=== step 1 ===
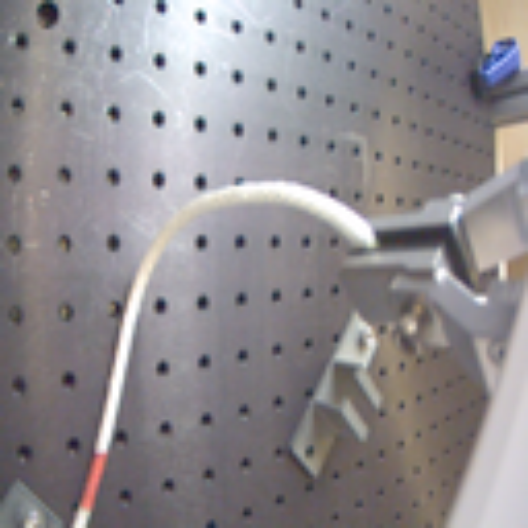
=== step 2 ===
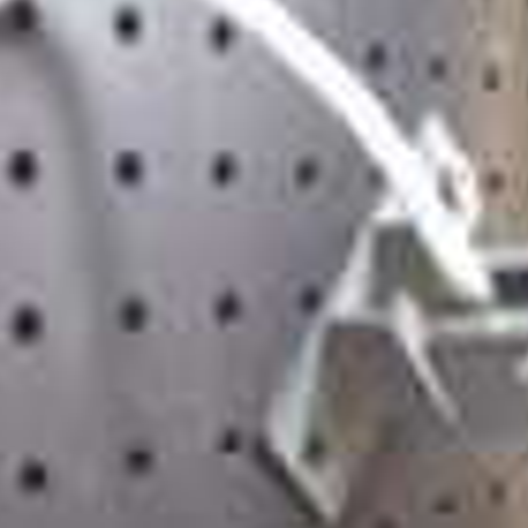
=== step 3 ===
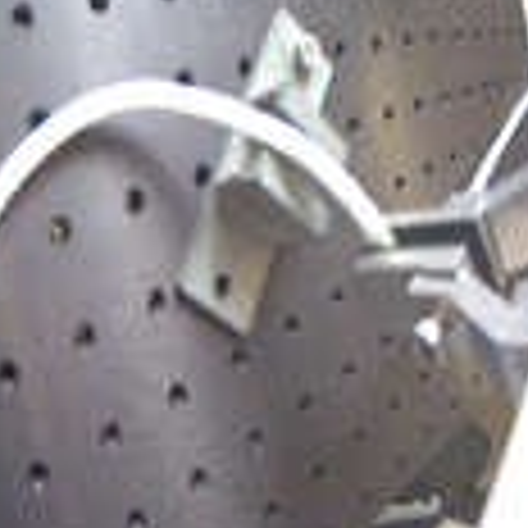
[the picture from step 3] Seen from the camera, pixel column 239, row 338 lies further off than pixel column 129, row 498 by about 0.02 meters.
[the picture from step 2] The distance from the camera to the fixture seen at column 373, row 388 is 0.21 meters.
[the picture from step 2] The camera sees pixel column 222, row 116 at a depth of 0.19 meters.
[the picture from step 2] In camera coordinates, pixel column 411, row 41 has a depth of 0.22 meters.
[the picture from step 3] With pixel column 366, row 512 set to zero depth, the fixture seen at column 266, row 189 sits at -0.07 meters.
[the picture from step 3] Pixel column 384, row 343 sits 0.22 meters from the camera.
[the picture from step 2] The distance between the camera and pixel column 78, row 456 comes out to 0.17 meters.
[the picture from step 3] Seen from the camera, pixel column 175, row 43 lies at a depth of 0.15 meters.
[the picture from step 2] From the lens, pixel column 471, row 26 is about 0.24 meters away.
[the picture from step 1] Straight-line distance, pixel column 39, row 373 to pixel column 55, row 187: 0.07 meters.
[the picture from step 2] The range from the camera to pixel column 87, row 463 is 0.17 meters.
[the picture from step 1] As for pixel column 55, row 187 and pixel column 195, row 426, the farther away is pixel column 195, row 426.
